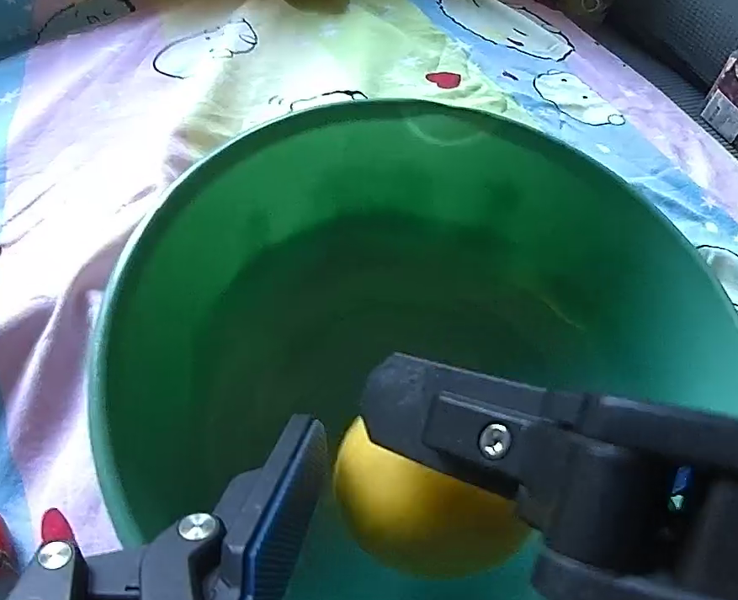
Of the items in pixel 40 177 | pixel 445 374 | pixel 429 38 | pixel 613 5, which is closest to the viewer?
pixel 445 374

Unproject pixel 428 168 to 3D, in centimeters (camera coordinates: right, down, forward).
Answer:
(2.3, -5.3, 20.2)

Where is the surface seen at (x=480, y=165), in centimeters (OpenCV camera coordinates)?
(4.4, -5.4, 19.9)

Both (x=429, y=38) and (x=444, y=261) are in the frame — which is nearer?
(x=444, y=261)

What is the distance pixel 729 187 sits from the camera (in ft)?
1.210

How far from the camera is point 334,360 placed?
200 mm

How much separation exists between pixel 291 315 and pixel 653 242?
145 millimetres

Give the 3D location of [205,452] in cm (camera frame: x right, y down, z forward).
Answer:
(-5.6, 5.0, 16.3)

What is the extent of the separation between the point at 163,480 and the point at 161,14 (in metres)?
0.390

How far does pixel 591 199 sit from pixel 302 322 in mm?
125

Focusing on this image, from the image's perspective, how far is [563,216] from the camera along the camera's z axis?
0.199m

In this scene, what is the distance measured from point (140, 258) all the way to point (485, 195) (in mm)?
137

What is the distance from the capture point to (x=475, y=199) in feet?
0.682

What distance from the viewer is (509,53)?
16.51 inches

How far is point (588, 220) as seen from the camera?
0.193m

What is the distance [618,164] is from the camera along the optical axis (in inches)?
13.28

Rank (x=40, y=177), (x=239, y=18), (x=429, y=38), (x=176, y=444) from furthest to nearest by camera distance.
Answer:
(x=429, y=38) > (x=239, y=18) > (x=40, y=177) > (x=176, y=444)

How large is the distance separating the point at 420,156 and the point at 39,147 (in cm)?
23.5

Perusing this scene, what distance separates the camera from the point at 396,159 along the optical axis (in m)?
0.198

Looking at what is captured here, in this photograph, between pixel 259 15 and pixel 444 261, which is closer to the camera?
pixel 444 261

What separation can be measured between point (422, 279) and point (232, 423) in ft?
0.323

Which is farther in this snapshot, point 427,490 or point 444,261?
point 444,261

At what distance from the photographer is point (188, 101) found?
277 mm
